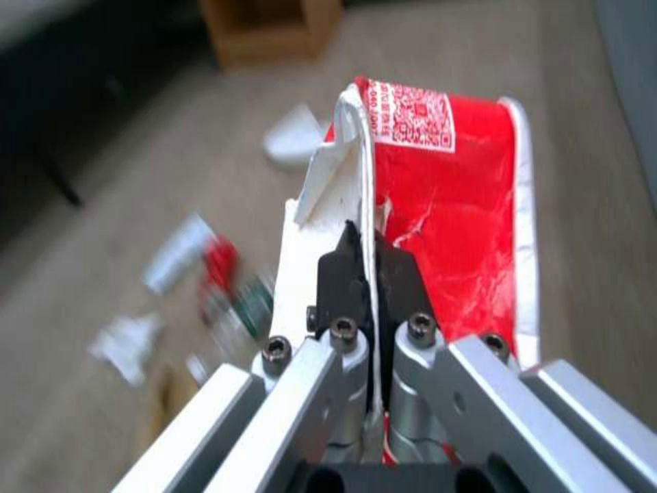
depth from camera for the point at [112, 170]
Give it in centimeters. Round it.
100 centimeters.
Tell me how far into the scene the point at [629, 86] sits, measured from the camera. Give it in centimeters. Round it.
60 centimeters.
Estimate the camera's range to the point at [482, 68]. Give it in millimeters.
950 millimeters.
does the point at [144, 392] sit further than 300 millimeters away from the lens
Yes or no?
Yes.
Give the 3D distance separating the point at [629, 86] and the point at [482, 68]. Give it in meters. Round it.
0.40 meters.
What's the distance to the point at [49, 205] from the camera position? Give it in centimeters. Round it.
95 centimeters.
